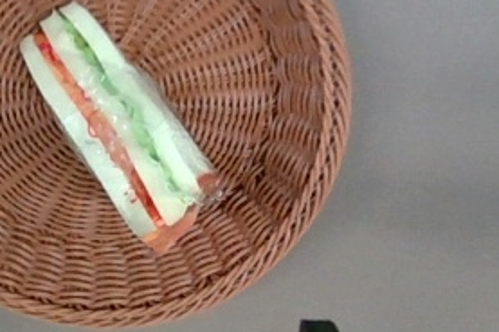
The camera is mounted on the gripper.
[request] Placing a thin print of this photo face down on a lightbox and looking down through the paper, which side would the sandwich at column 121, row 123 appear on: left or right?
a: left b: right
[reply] b
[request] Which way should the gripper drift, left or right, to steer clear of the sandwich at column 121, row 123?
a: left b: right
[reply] b
